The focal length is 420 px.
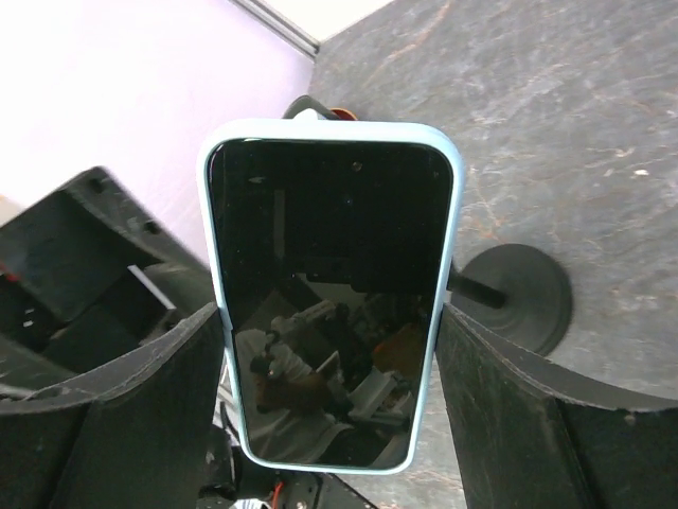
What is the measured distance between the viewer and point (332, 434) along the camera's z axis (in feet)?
0.544

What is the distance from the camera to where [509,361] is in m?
0.092

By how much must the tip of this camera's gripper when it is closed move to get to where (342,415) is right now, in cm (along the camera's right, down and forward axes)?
(0.4, 4.2, 1.2)

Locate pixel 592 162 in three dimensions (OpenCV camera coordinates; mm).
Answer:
(222, -80, 357)

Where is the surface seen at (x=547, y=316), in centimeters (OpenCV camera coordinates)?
(17.0, 5.0, 33.4)

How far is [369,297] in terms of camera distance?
0.136 metres

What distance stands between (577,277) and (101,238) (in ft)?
1.128

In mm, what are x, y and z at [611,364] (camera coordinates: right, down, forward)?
(203, 80, 303)

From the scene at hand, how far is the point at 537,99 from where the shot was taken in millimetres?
418

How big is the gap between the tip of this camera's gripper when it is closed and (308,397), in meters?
0.036

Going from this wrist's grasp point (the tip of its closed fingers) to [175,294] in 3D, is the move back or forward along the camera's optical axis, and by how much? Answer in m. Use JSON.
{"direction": "forward", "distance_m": 0.055}

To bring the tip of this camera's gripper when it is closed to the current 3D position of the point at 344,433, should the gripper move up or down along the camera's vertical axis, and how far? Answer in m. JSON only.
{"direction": "down", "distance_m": 0.050}

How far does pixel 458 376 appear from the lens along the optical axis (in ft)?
0.390

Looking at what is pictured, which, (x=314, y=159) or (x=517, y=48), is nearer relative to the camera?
(x=314, y=159)

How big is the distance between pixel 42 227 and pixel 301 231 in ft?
0.455

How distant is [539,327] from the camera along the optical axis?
33.5cm

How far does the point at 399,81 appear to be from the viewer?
605mm

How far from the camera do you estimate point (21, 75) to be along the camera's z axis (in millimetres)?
613

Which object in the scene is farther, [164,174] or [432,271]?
[164,174]

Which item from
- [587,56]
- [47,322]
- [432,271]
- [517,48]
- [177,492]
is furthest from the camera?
[517,48]

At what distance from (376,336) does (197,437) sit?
64 millimetres

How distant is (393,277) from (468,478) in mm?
60

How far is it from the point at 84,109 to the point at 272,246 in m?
0.703

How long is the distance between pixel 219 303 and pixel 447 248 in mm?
75

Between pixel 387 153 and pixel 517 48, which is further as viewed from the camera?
pixel 517 48

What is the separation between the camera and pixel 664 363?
0.918 feet

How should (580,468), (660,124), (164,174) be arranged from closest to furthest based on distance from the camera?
1. (580,468)
2. (660,124)
3. (164,174)
